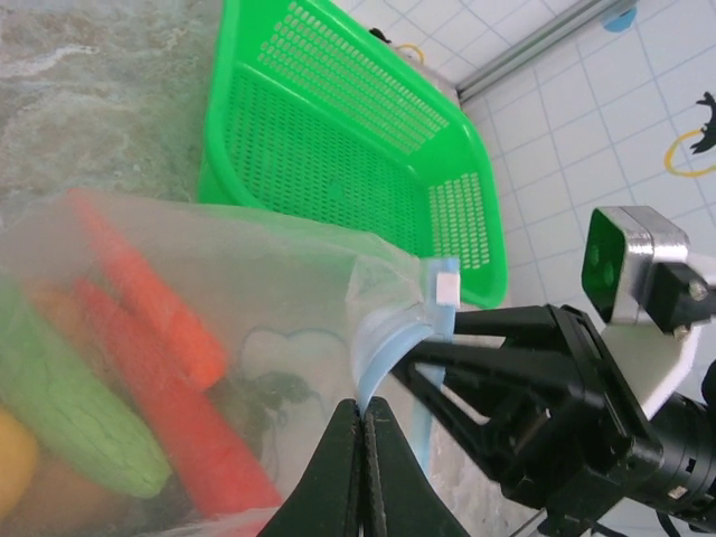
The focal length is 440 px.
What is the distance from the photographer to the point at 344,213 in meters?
0.49

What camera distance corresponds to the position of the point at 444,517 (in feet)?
0.18

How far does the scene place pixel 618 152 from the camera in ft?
2.27

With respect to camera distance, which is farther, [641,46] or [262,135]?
[641,46]

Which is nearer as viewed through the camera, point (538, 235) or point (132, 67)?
point (132, 67)

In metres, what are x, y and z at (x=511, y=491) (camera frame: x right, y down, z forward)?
(0.068, 0.097, 0.190)

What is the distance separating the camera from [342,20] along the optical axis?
0.44 meters

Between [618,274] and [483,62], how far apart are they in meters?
0.77

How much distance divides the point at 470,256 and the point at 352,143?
0.20 m

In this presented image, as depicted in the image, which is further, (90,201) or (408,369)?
(90,201)

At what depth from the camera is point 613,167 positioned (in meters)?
0.69

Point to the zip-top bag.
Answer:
[224, 257]

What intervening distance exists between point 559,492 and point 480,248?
0.38 meters

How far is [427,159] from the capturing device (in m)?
0.60

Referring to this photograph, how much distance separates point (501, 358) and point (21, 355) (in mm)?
256

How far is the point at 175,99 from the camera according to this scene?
385 mm

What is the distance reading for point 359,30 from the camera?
0.45 metres

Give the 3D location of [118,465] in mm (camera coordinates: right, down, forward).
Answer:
(-131, 107, 238)
